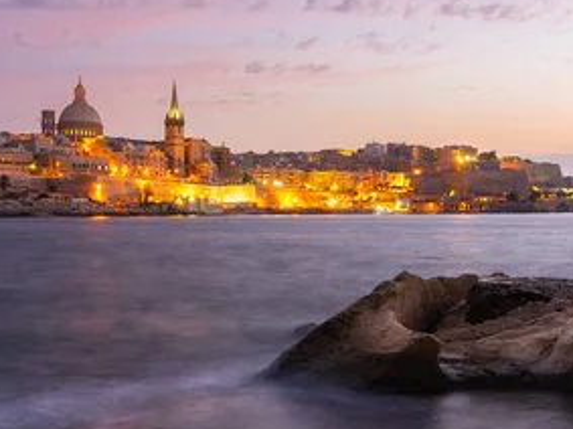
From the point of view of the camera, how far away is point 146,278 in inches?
862

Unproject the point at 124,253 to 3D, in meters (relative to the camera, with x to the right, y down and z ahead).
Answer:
(-6.52, 1.60, 33.01)

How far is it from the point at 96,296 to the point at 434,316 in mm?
9376

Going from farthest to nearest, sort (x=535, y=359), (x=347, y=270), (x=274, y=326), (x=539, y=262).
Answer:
(x=539, y=262) > (x=347, y=270) > (x=274, y=326) > (x=535, y=359)

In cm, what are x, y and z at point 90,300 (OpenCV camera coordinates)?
(-390, 171, 1627)

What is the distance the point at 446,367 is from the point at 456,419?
1.02 metres

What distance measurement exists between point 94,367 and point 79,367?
0.16 metres

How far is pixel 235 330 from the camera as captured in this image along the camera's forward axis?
11.8m

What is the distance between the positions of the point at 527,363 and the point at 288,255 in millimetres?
25400

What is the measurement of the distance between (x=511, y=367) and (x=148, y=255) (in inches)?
1033

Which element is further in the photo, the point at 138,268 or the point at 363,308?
the point at 138,268

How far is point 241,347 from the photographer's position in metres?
10.2

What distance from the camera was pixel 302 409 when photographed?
628 centimetres

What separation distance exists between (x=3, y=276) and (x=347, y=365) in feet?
56.9

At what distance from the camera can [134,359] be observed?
9.36m

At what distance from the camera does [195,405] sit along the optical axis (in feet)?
22.0

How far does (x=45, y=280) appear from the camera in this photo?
21.0 meters

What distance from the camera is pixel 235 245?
39940mm

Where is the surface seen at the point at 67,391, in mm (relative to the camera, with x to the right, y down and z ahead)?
(-2010, 1630, 7502)

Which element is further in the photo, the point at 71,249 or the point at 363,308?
the point at 71,249

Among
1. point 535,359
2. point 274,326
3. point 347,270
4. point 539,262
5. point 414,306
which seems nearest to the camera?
point 535,359

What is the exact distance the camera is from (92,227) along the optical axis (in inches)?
2506

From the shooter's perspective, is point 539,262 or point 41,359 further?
point 539,262
